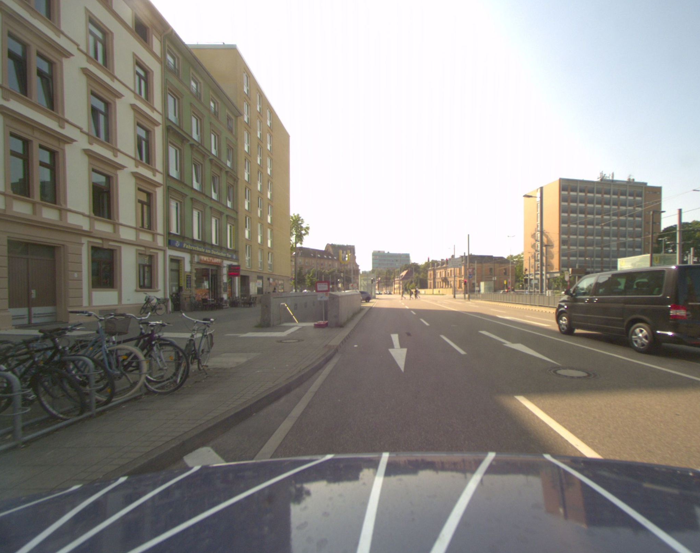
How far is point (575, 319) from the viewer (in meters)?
8.67

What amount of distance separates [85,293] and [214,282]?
11.3 meters

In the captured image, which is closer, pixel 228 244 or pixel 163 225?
pixel 163 225

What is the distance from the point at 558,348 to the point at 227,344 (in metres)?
9.29

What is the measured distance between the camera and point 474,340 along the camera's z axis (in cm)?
922

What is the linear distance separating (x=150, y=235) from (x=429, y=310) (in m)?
17.7

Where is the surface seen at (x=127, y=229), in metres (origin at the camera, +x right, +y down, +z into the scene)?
(-11.01, -2.28, 17.43)

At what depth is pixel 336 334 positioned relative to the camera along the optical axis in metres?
11.3

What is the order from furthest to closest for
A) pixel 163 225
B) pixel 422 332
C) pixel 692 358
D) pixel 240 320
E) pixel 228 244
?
1. pixel 228 244
2. pixel 163 225
3. pixel 240 320
4. pixel 422 332
5. pixel 692 358

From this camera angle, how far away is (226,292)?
26909mm

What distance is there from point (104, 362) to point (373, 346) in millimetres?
6277

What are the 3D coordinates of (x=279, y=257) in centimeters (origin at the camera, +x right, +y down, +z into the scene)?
(-826, -226, 3976)

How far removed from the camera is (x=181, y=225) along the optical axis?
2179 cm

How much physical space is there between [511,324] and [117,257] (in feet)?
62.0

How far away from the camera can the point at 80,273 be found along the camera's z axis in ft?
48.3

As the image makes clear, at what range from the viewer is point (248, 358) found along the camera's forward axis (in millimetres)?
7679

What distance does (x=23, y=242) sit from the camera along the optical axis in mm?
12733

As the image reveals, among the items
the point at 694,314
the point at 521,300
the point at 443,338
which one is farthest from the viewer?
the point at 521,300

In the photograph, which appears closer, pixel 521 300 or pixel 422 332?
pixel 422 332

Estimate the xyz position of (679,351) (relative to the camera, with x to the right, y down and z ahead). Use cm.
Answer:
(629, 141, 520)

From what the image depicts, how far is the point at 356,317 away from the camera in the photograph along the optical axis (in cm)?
1733

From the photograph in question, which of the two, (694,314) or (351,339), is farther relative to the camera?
(351,339)

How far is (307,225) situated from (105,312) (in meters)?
49.0
